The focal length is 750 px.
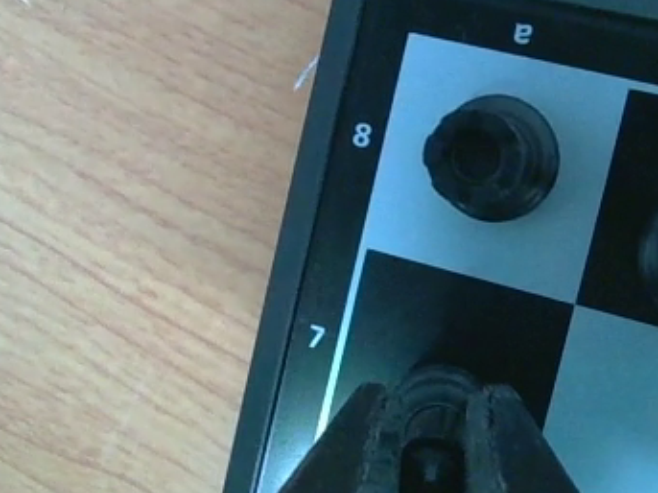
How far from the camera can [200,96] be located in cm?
13.8

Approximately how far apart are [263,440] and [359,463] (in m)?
0.06

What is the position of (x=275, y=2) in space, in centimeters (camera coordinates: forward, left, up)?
(13.2, 1.0, 4.3)

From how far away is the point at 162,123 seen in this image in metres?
0.14

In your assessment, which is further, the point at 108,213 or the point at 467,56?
the point at 108,213

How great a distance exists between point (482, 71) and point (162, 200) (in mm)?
67

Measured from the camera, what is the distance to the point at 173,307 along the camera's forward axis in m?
0.14

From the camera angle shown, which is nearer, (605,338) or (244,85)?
(605,338)

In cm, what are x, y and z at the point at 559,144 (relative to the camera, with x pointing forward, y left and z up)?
(10.3, -3.3, 1.4)

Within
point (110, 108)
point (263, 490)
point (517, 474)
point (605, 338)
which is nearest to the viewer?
point (517, 474)

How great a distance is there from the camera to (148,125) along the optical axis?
142 millimetres

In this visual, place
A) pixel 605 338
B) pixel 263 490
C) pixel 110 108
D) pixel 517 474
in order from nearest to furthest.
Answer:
pixel 517 474 < pixel 605 338 < pixel 263 490 < pixel 110 108

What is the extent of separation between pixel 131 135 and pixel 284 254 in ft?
0.14

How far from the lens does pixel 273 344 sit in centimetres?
12.2

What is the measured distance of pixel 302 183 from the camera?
4.61 inches

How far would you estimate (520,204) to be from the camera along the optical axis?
98 millimetres

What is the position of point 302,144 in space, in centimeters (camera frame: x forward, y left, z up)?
(11.7, 0.4, 1.6)

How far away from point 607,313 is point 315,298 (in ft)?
0.14

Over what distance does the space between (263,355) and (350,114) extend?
0.04 m

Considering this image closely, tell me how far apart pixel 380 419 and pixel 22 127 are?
0.342ft

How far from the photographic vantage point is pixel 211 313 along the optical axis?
5.60 inches

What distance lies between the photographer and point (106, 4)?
0.14 metres

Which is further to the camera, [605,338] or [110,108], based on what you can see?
[110,108]
